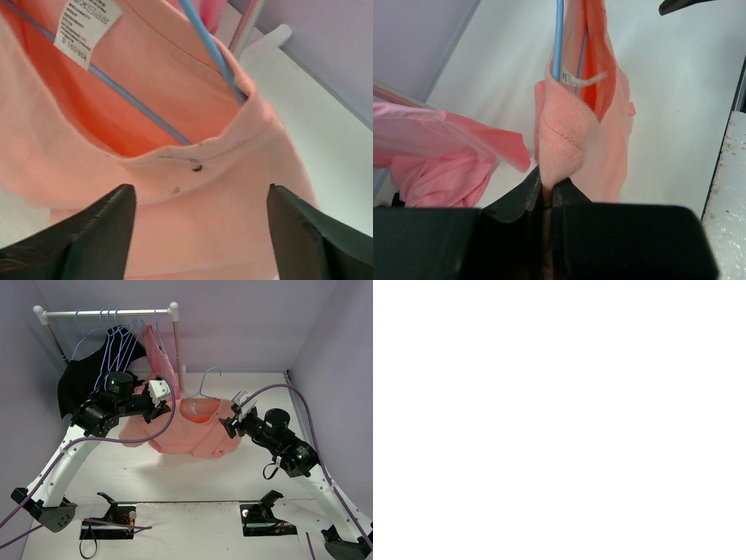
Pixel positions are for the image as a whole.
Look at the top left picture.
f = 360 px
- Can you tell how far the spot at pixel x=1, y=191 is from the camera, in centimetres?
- 44.7cm or so.
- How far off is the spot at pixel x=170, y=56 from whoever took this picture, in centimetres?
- About 17.6cm from the camera.
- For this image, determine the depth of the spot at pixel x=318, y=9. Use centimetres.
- The depth is 64.1cm.
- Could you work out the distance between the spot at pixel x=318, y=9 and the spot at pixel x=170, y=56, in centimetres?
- It comes to 56.3cm.
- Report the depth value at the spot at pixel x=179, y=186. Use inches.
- About 8.4in.
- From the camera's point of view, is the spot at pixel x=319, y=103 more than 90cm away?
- No
